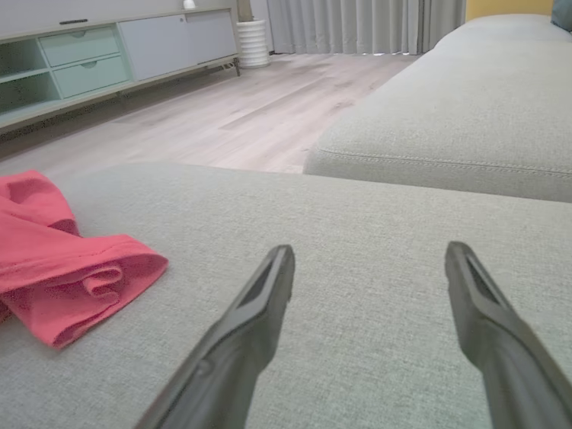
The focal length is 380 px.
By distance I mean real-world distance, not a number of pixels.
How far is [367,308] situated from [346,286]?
0.02 m

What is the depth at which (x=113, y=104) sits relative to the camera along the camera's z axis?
275.6 cm

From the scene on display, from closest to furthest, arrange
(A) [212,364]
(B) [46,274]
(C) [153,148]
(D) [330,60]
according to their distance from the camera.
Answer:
(A) [212,364], (B) [46,274], (C) [153,148], (D) [330,60]

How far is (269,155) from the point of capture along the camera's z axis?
154.6cm

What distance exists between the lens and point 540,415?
0.05 metres

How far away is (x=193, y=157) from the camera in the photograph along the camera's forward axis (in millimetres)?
1663

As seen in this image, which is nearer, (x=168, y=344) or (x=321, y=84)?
(x=168, y=344)

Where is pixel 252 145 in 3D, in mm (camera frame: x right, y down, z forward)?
(-137, -294, 1689)

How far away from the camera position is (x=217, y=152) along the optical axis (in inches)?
65.28

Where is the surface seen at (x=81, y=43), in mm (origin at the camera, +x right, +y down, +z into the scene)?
(-1042, -886, 2185)

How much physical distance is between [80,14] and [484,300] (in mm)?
3005

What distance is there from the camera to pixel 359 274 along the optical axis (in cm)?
24.1

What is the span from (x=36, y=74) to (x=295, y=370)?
233.9cm

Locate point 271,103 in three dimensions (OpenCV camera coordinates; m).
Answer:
(-0.077, -0.651, 2.285)

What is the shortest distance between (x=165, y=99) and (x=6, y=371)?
2666 millimetres

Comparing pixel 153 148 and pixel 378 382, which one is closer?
pixel 378 382

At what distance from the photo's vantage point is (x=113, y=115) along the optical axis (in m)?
2.49

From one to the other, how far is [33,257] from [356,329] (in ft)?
0.69

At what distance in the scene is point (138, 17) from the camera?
94.60 inches

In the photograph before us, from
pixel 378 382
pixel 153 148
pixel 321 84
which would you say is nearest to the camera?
pixel 378 382

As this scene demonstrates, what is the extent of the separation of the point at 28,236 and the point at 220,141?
155.1 centimetres

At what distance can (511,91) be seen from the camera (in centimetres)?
62.0

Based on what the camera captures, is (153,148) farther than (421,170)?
Yes
